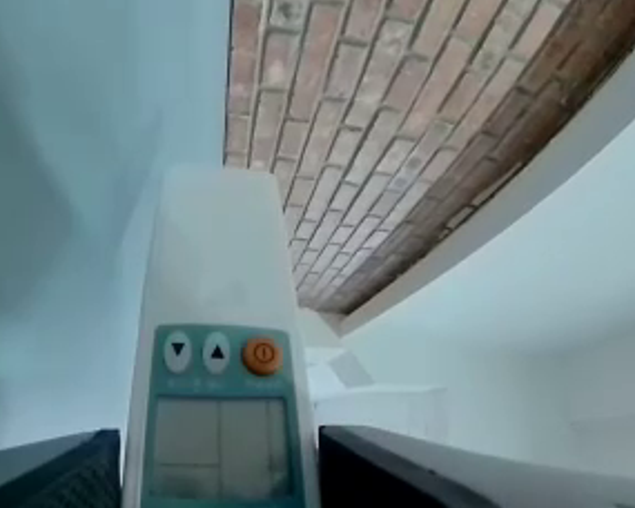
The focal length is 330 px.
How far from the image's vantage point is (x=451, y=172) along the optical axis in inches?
31.34

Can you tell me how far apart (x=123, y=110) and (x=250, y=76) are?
1.612 feet

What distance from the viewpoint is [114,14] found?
0.09 metres

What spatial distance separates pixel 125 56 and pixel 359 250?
103.4cm

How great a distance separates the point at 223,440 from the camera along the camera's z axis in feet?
0.26

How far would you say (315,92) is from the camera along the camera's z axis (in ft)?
1.94

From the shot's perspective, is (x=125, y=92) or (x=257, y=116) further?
(x=257, y=116)

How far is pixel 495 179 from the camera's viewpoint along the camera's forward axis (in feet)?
2.68

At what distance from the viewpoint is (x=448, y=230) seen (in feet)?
3.35

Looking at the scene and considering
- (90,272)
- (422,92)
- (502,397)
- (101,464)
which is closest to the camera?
(101,464)

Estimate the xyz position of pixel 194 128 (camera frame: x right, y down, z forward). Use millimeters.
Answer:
(-121, -132, 320)

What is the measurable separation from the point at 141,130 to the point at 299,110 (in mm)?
517

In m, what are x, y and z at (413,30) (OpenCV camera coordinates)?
(0.165, -0.346, 0.492)

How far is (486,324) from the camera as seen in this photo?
4.557ft

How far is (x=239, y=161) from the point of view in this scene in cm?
73.8

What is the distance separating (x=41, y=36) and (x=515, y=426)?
2.44 metres

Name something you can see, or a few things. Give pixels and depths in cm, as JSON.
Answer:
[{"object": "remote control", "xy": [217, 377], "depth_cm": 8.9}]

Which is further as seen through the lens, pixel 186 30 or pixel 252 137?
pixel 252 137
